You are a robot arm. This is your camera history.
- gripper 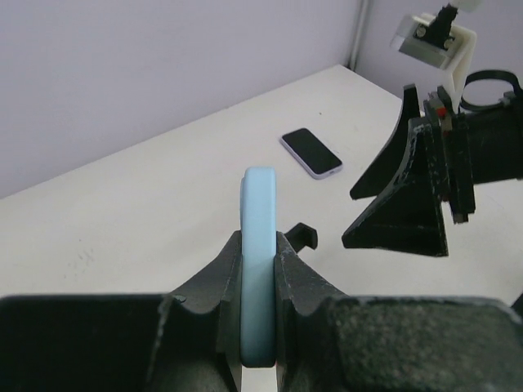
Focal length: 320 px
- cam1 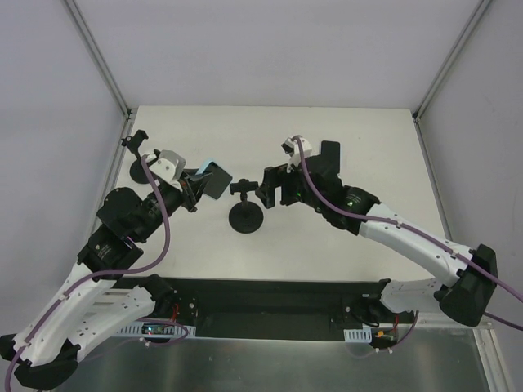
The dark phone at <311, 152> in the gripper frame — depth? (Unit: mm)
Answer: approximately 697 millimetres
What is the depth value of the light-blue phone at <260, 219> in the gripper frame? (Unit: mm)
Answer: approximately 116 millimetres
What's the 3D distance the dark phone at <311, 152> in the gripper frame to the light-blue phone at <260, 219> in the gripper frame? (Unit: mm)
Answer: approximately 601 millimetres
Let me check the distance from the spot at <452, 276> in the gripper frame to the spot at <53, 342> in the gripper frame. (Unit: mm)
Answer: approximately 601 millimetres
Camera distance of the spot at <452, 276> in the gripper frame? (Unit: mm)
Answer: approximately 522 millimetres
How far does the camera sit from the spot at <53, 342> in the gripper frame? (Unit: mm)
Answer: approximately 31 millimetres
